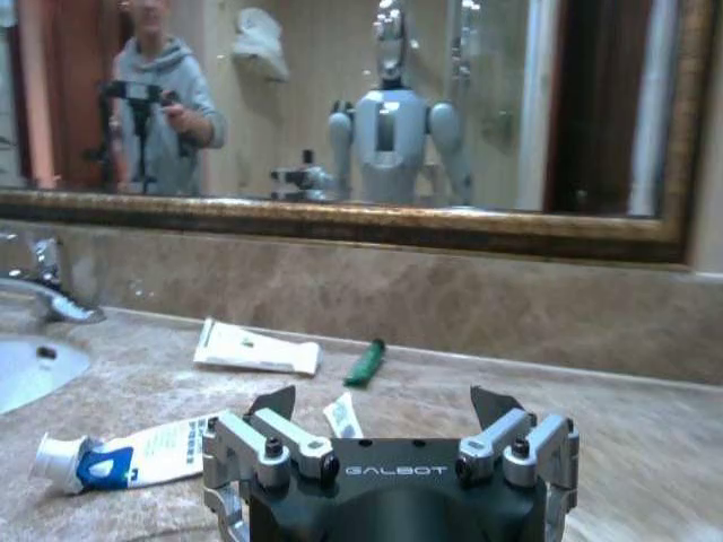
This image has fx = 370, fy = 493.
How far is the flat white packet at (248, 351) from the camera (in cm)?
54.1
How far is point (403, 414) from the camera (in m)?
0.437
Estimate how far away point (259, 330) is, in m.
0.671
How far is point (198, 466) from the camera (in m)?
0.330
